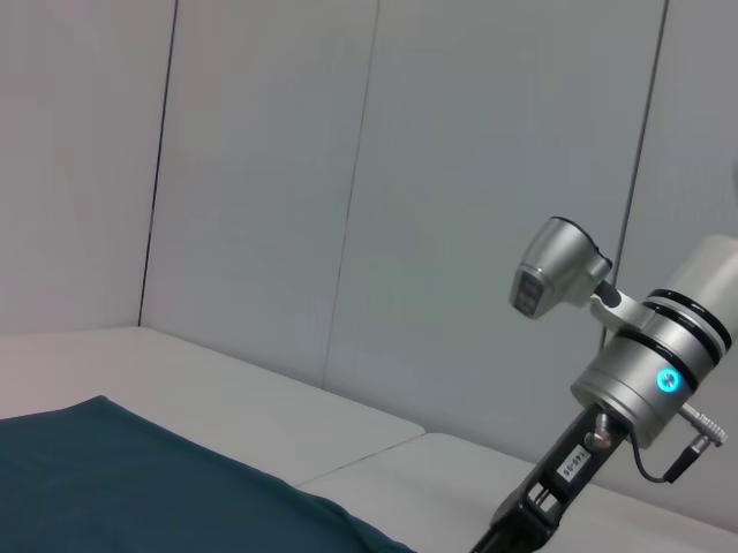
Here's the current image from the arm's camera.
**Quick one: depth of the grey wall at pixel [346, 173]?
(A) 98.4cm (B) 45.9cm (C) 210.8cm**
A

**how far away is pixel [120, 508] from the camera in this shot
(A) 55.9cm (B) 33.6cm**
A

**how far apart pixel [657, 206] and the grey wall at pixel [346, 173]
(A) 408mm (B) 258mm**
A

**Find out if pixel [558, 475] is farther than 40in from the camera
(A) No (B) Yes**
A

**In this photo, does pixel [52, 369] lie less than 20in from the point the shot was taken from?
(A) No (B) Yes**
A

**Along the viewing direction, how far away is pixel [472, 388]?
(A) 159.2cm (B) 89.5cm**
B

